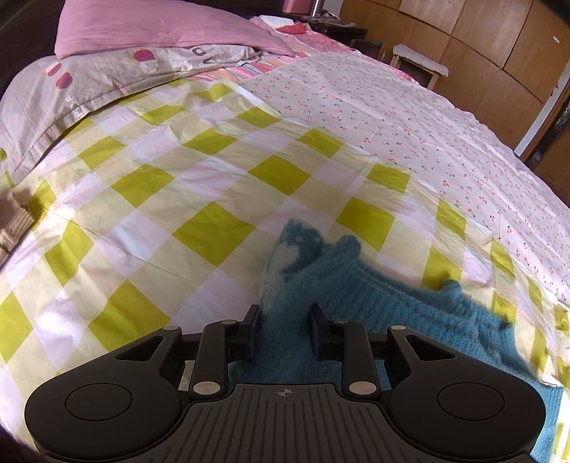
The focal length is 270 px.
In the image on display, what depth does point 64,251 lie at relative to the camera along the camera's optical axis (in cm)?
19.9

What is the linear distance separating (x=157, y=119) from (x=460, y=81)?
6.553ft

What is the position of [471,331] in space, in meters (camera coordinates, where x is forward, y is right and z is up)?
(0.176, 0.156, -0.072)

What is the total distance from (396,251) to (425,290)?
0.055m

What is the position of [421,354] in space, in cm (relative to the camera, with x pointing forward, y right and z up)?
(7.1, 4.3, -3.4)

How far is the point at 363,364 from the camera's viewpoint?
0.219 ft

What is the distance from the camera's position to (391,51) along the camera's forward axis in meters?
1.380

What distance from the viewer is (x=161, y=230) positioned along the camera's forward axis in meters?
0.225

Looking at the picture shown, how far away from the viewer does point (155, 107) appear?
0.343 m

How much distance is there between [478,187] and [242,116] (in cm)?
45.3

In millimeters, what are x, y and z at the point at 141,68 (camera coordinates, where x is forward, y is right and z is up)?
(347, -260, 319)

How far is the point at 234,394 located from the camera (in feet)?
0.180

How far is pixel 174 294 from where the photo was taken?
0.193m

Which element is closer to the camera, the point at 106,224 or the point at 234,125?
the point at 106,224

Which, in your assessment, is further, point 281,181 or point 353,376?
point 281,181

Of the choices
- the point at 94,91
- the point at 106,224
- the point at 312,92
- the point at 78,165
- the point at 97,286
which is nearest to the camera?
the point at 97,286

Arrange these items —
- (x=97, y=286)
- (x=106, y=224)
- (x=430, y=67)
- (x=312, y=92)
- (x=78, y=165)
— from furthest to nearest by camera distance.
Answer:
(x=430, y=67)
(x=312, y=92)
(x=78, y=165)
(x=106, y=224)
(x=97, y=286)

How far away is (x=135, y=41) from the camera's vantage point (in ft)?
1.125

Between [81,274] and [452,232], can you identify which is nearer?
[81,274]

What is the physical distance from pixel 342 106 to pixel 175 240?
1.420 feet

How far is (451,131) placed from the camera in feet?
1.818

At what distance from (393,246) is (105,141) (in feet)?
1.273

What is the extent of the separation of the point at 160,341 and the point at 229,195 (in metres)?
0.207
